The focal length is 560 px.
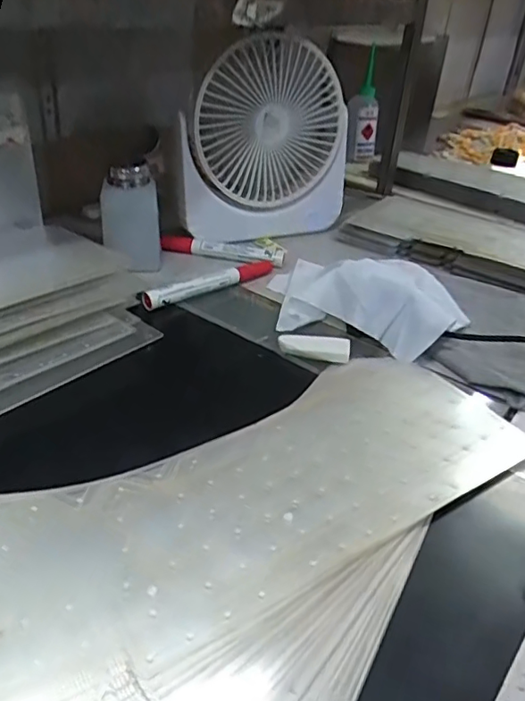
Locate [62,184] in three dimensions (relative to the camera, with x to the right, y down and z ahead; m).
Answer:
(-0.247, -0.204, 0.692)

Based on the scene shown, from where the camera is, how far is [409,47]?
62.2 cm

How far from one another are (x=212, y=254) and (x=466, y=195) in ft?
1.340

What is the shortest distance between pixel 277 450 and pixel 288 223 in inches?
15.43

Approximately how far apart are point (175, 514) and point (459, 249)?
0.446 m

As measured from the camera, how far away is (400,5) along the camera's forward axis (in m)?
0.617

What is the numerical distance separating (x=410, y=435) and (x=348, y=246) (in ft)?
1.134

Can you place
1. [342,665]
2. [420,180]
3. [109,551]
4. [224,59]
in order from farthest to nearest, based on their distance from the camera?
[420,180] → [224,59] → [109,551] → [342,665]

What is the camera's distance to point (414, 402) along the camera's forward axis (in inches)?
15.40

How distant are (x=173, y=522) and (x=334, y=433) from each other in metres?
0.119

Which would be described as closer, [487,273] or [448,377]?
[448,377]

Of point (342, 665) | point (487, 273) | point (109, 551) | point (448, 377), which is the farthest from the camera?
point (487, 273)

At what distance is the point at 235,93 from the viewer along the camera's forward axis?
0.563 metres

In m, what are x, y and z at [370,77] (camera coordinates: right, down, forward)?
(0.164, -0.412, 0.849)

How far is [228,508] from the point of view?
0.304m

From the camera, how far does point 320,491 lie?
31.9 cm

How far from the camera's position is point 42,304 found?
15.68 inches

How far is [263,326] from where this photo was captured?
1.566ft

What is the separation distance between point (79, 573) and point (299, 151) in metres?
0.487

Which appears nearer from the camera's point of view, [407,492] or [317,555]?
[317,555]

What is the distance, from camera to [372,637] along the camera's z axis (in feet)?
0.836

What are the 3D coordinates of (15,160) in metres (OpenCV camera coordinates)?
(-0.211, -0.162, 0.480)

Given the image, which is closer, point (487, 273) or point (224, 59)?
point (224, 59)
